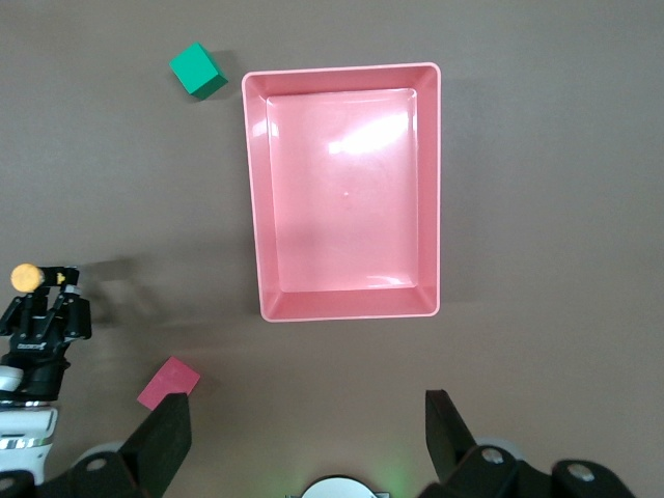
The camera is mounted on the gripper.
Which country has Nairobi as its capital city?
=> Kenya
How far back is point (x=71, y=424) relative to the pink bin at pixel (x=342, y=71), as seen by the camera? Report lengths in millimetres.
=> 215 millimetres.
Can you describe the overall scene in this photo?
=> A camera looks down on a plain grey surface with an empty pink rectangular tray, a green block and a pinkish-red block. A black and white robotic hand or arm reaches in from the left, and dark gripper parts show along the bottom edge.
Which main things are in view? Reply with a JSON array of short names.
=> ["pink tray", "green block", "pinkish-red block", "black and white robotic hand or arm", "dark gripper parts"]
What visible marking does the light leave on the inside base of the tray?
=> The light leaves a bright white, glossy reflection on it.
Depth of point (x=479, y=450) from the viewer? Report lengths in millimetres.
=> I'd say 108 millimetres.
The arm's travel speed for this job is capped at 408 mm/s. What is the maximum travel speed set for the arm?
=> The arm's travel speed is capped at 408 mm/s.
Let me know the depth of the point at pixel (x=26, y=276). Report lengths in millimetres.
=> Maybe 493 millimetres.
